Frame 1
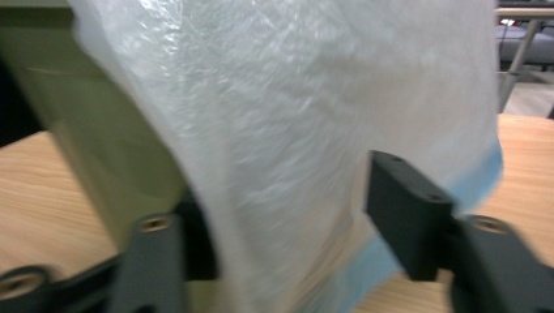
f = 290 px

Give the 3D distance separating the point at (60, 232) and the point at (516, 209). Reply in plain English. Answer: The point at (60, 232) and the point at (516, 209) are 44.2 centimeters apart.
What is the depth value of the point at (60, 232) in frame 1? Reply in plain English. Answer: The scene depth at the point at (60, 232) in frame 1 is 26.0 centimeters.
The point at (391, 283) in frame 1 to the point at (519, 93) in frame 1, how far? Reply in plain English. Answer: From the point at (391, 283) in frame 1 to the point at (519, 93) in frame 1 it is 309.0 centimeters.
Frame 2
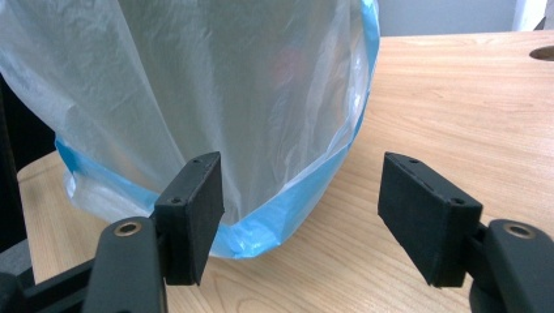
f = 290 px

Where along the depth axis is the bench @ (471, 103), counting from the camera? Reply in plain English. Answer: The camera is separated from the bench @ (471, 103) by 27.8 centimeters.
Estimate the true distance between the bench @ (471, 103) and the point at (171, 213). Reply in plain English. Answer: As the crow flies, the bench @ (471, 103) to the point at (171, 213) is 30.7 centimeters.
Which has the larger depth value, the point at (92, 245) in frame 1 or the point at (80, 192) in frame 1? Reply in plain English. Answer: Measured from the camera, the farther of the point at (92, 245) in frame 1 and the point at (80, 192) in frame 1 is the point at (80, 192) in frame 1.
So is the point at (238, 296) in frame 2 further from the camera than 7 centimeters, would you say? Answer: Yes
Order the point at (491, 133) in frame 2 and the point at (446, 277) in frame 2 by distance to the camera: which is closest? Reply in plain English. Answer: Weighing the point at (491, 133) in frame 2 against the point at (446, 277) in frame 2 for camera distance, the nearer is the point at (446, 277) in frame 2.
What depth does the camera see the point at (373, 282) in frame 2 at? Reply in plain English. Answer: The image puts the point at (373, 282) in frame 2 at a depth of 15.9 centimeters.
